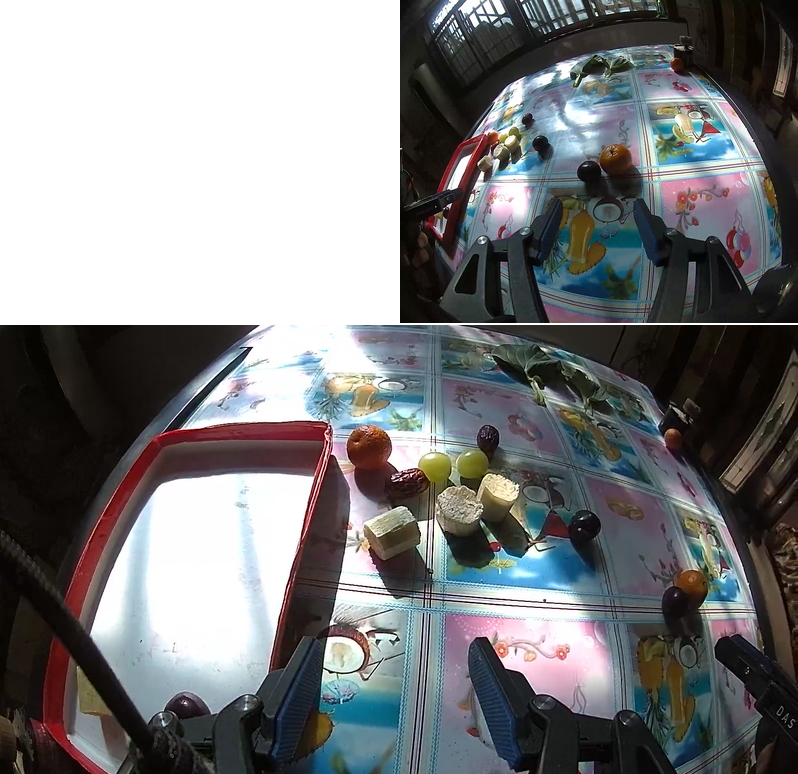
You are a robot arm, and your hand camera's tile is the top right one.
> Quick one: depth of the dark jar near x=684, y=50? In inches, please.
10.5in
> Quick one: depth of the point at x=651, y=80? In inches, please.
11.5in
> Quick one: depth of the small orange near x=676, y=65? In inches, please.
11.1in
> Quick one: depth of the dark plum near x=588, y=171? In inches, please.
6.9in
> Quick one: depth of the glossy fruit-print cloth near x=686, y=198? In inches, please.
5.6in
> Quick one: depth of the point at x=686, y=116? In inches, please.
8.0in
